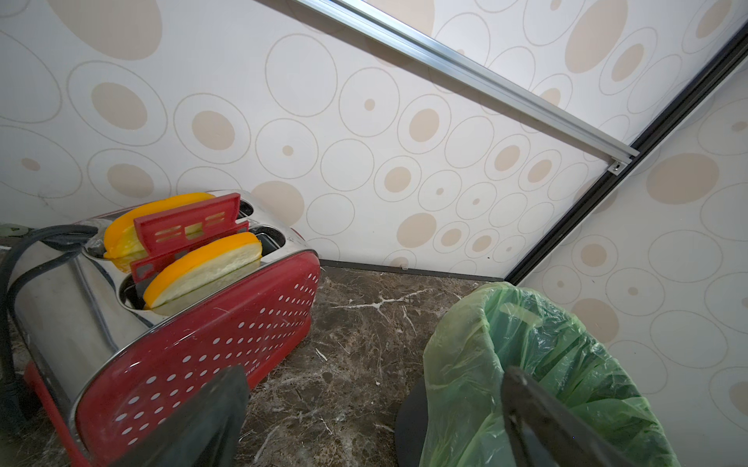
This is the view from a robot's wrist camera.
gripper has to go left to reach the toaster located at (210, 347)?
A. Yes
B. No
A
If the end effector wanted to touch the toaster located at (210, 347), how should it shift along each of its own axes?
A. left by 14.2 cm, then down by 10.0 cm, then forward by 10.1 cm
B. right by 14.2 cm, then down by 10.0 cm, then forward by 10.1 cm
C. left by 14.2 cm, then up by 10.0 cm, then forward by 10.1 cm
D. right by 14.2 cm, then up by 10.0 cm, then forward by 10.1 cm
A
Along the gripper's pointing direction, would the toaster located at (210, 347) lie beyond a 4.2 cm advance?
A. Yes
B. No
A
